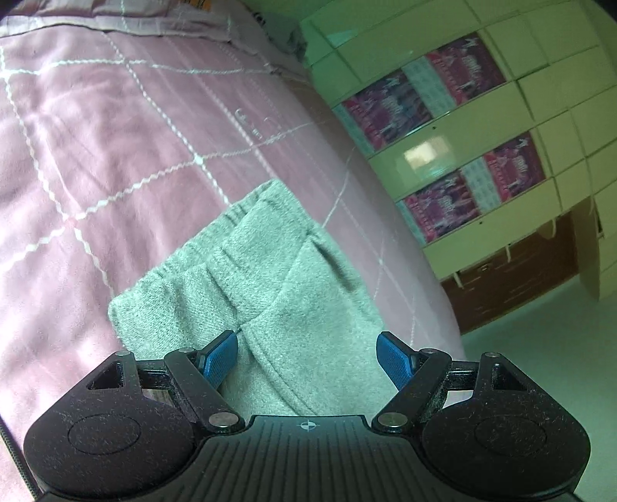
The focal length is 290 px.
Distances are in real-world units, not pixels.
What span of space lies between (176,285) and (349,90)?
1.953 metres

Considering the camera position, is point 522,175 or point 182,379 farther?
point 522,175

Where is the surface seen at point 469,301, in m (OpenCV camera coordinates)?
(1.825, 0.406, 2.877)

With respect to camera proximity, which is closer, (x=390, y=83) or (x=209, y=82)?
(x=209, y=82)

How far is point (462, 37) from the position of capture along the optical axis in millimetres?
1274

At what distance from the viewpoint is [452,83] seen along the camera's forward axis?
1.481 metres

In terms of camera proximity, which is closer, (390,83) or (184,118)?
(184,118)

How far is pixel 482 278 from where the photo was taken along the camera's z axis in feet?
8.898

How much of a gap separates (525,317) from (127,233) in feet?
13.110

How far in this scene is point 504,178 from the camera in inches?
66.90

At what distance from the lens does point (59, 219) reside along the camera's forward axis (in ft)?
0.362

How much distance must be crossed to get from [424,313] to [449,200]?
1.476 meters

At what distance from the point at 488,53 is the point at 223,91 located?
201.1 centimetres

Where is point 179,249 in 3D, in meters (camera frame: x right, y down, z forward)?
(-0.077, -0.009, 0.166)

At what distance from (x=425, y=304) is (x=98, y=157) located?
2.798 feet

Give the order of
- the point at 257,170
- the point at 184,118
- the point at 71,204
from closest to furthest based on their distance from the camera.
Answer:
1. the point at 71,204
2. the point at 184,118
3. the point at 257,170

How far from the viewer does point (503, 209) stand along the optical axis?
1.822 metres

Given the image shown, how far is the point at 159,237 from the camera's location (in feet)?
0.552

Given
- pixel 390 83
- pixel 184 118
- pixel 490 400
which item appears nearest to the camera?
pixel 490 400

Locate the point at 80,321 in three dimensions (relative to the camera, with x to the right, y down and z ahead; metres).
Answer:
(-0.105, 0.026, 0.104)

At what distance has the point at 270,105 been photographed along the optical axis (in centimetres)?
48.0

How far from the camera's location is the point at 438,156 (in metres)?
1.754

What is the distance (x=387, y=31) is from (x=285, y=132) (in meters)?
1.701
